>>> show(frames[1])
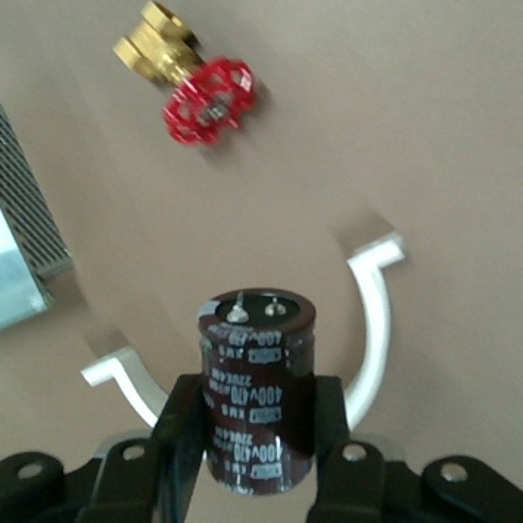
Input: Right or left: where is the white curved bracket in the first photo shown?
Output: right
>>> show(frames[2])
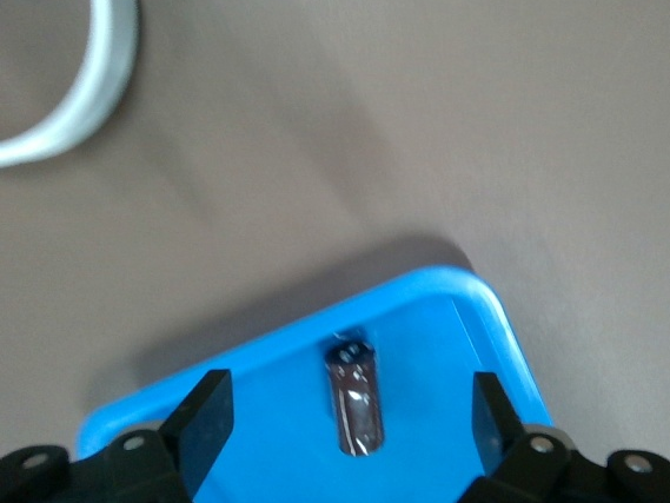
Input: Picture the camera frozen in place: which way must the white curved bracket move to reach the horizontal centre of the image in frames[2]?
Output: right
